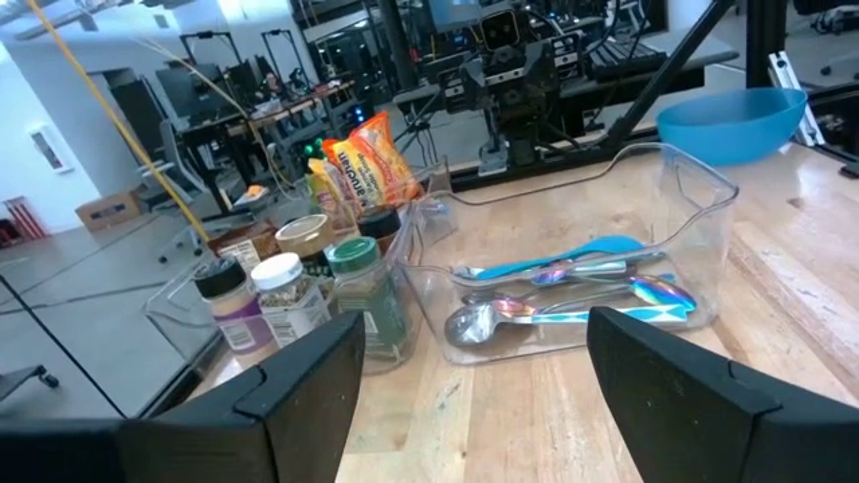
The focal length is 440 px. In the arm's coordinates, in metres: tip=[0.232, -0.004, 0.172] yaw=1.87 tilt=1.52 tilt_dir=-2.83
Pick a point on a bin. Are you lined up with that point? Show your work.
Bin: pixel (705, 213)
Going straight down, the gripper lands: below the image
Offset right in the image ≈ 0.152 m
Offset up in the image ≈ 0.172 m
Image right, in the arm's axes = (cos(yaw), sin(yaw)) = (cos(1.87), sin(1.87)) = (-0.295, 0.956)
Image up, in the arm's axes = (-sin(yaw), cos(yaw)) = (-0.956, -0.295)
Move = offset right × image right + offset up × image up = 0.152 × (-0.295, 0.956) + 0.172 × (-0.956, -0.295) = (-0.209, 0.095) m
Goal = tip + move = (0.232, -0.004) + (-0.209, 0.095) = (0.023, 0.091) m
Distance to move = √((-0.209)² + 0.095²) = 0.230 m
Lined up (within 0.02 m)? 0.230 ≥ 0.02, so no
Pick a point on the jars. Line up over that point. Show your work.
Jars: pixel (290, 302)
Going straight down, the gripper lands: below the image
Offset right in the image ≈ -0.168 m
Offset up in the image ≈ 0.240 m
Image right, in the arm's axes = (cos(yaw), sin(yaw)) = (cos(1.87), sin(1.87)) = (-0.295, 0.956)
Image up, in the arm's axes = (-sin(yaw), cos(yaw)) = (-0.956, -0.295)
Move = offset right × image right + offset up × image up = -0.168 × (-0.295, 0.956) + 0.240 × (-0.956, -0.295) = (-0.180, -0.231) m
Goal = tip + move = (0.232, -0.004) + (-0.180, -0.231) = (0.052, -0.235) m
Distance to move = √((-0.180)² + (-0.231)²) = 0.293 m
Already lined up (within 0.02 m)? 0.293 ≥ 0.02, so no
